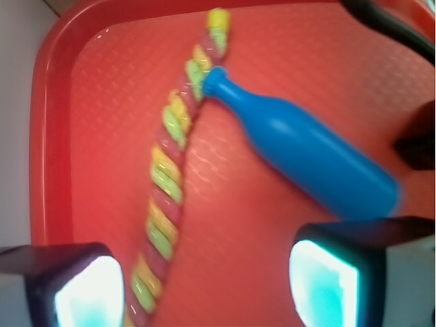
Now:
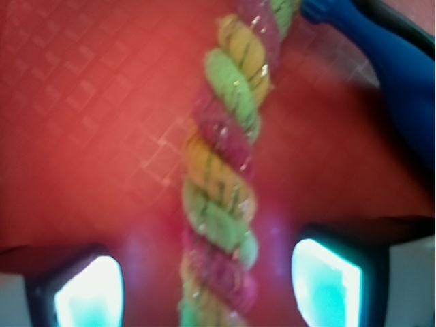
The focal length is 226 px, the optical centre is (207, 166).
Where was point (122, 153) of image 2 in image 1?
[130, 151]
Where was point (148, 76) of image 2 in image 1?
[145, 112]
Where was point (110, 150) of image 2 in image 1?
[124, 149]
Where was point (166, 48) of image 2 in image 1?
[155, 97]
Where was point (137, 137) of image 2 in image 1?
[138, 143]
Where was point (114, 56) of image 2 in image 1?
[128, 101]
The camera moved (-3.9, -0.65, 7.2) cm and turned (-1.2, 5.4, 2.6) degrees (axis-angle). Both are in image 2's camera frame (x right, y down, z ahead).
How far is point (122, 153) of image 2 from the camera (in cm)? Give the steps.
Same point in image 1: (130, 151)
Lens distortion: small
Without the rotation = (130, 151) rotated by (1.2, -5.4, -2.6) degrees = (104, 150)
Disparity in x = 104 - 122 = -18 px
Pixels from centre = 104 - 207 = -103 px
Depth = (focal length * move right - pixels from centre * move ahead) / disparity = (226 * (-3.9) - (-103) * 7.2) / (-18) = (-881.4 - (-741.6)) / (-18) = -139.8 / (-18) = 7.8 cm
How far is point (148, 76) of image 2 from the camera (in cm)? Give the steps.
Same point in image 1: (145, 112)
Lens distortion: small
Without the rotation = (145, 112) rotated by (1.2, -5.4, -2.6) degrees = (118, 109)
Disparity in y = 109 - 76 = 33 px
Pixels from centre = 109 - 166 = -57 px
Depth = (focal length * move down - pixels from centre * move ahead) / disparity = (226 * (-0.65) - (-57) * 7.2) / 33 = (-146.9 - (-410.4)) / 33 = 263.5 / 33 = 8.0 cm
